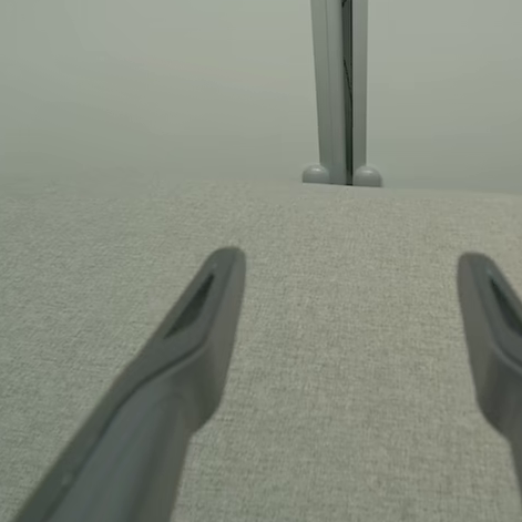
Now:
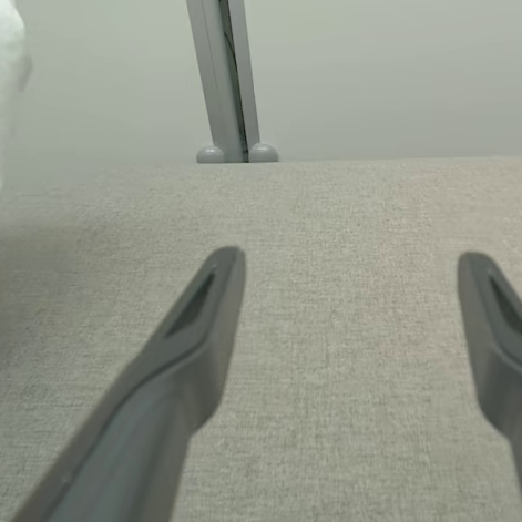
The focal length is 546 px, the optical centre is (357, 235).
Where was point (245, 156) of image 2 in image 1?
[349, 178]
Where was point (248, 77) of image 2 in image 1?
[362, 101]
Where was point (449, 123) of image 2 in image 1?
out of view
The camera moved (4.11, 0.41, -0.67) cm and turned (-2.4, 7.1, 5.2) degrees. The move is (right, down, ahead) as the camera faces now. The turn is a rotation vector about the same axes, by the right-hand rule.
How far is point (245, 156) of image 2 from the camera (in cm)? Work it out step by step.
Same point in image 1: (349, 178)
Lens distortion: small
With the camera's turn undone = (349, 178) rotated by (2.4, -7.1, -5.2) degrees = (274, 158)
Parallax in x = 274 - 245 = 29 px
Pixels from centre = 274 - 357 = -83 px
Depth = (focal length × move right - pixels from centre × move ahead) / parallax = (546 × 4.11 - (-83) × (-0.67)) / 29 = (2244.06 - 55.61) / 29 = 2188.45 / 29 = 75.5 cm
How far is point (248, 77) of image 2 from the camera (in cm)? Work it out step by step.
Same point in image 1: (362, 101)
Lens distortion: small
With the camera's turn undone = (362, 101) rotated by (2.4, -7.1, -5.2) degrees = (280, 79)
Parallax in x = 280 - 248 = 32 px
Pixels from centre = 280 - 357 = -77 px
Depth = (focal length × move right - pixels from centre × move ahead) / parallax = (546 × 4.11 - (-77) × (-0.67)) / 32 = (2244.06 - 51.59) / 32 = 2192.47 / 32 = 68.5 cm
